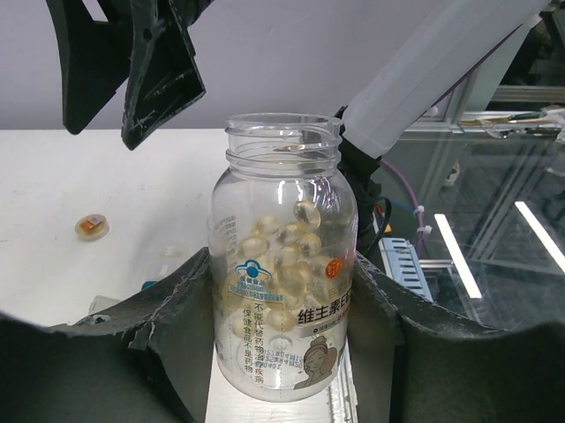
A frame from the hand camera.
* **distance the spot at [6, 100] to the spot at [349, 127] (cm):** 71
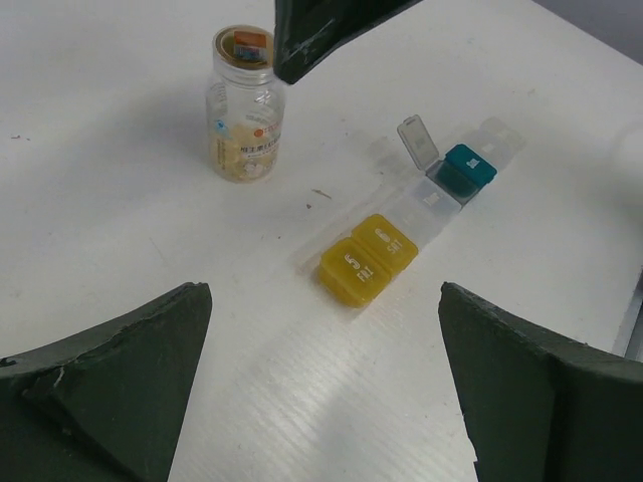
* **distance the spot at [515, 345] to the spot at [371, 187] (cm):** 23
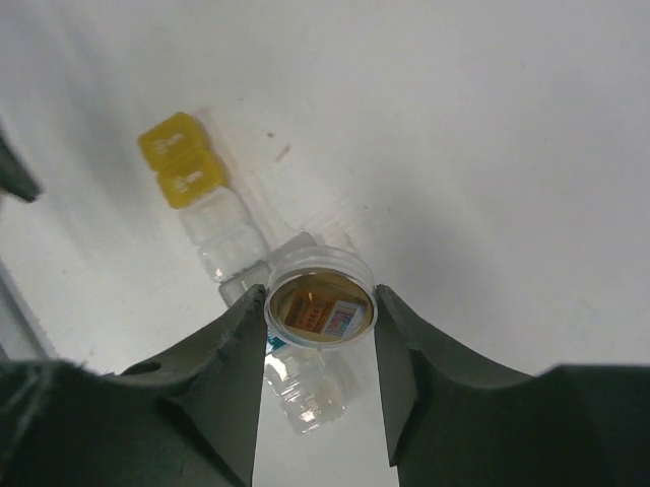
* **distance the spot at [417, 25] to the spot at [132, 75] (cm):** 21
